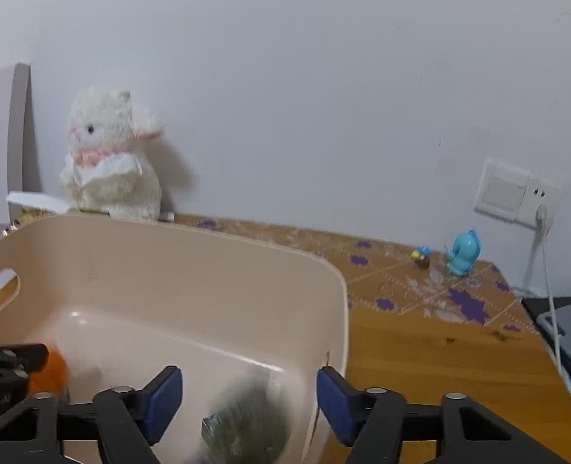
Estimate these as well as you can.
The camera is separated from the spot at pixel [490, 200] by 547mm.
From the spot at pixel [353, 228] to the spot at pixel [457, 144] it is 224mm.
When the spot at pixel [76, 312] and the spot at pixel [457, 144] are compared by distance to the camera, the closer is the spot at pixel [76, 312].
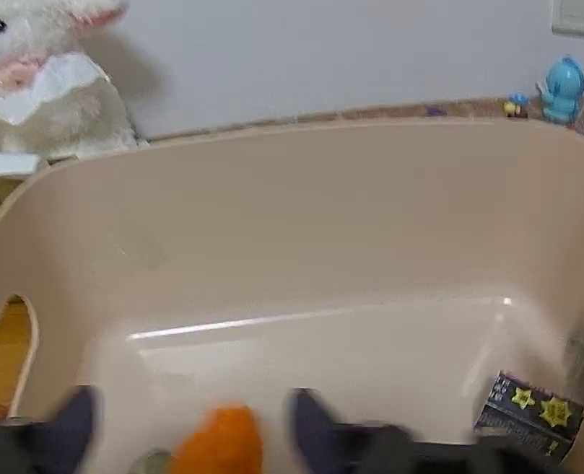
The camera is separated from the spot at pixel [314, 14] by 519mm.
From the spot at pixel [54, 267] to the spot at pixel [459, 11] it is 507mm.
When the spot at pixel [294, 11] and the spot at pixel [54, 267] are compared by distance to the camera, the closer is the spot at pixel [54, 267].
